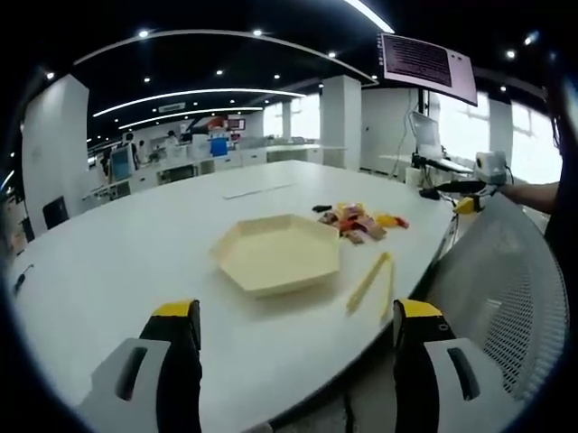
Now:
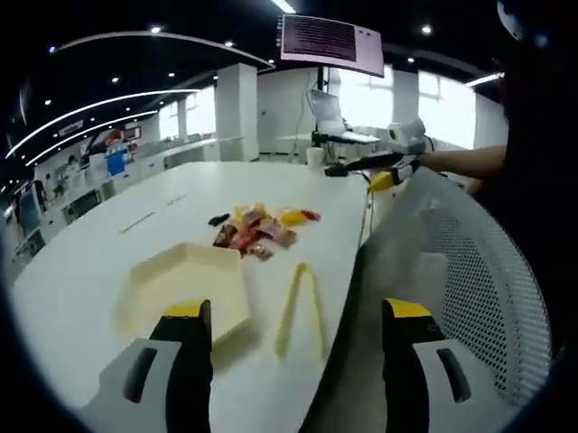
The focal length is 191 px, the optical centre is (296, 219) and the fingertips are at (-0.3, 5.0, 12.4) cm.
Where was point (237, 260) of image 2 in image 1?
[336, 236]
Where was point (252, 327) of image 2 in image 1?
[333, 286]
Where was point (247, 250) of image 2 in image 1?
[344, 234]
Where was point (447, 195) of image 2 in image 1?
[513, 219]
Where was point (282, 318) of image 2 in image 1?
[359, 287]
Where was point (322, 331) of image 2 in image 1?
[388, 304]
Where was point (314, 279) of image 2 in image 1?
[393, 267]
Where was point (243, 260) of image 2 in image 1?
[340, 239]
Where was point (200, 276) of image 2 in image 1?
[299, 241]
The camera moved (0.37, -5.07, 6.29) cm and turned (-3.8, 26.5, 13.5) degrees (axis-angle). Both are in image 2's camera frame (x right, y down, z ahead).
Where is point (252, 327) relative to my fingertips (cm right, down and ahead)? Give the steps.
Match in image 1: (333, 286)
Lens distortion: too large to triangulate
Depth by eye ≈ 19.3 cm
Right of the camera ≈ -5.2 cm
Down from the camera ≈ 12.7 cm
Offset = (right, down, depth) - fingertips = (-5.2, 12.7, 19.3) - (-0.3, 5.0, 12.4) = (-4.9, 7.7, 6.9) cm
Would closing now pinch that exact spot? no
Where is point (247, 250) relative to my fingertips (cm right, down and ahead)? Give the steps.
Match in image 1: (344, 234)
Lens distortion: small
With the camera's turn undone = (344, 234) rotated by (3.8, -26.5, -13.5) degrees = (255, 220)
Shift in y = 220 - 250 = -30 px
Pixels from centre = 220 - 219 = 1 px
Depth = (focal length × move down - pixels from centre × move ahead) / shift = (191 × (-5.07) - 1 × 6.29) / (-30) = (-968.37 - 6.29) / (-30) = -974.66 / (-30) = 32.5 cm
Right of the camera ≈ -8.5 cm
Down from the camera ≈ 5.4 cm
Offset = (right, down, depth) - fingertips = (-8.5, 5.4, 32.5) - (-0.3, 5.0, 12.4) = (-8.2, 0.4, 20.1) cm
Would closing now pinch that exact spot? no
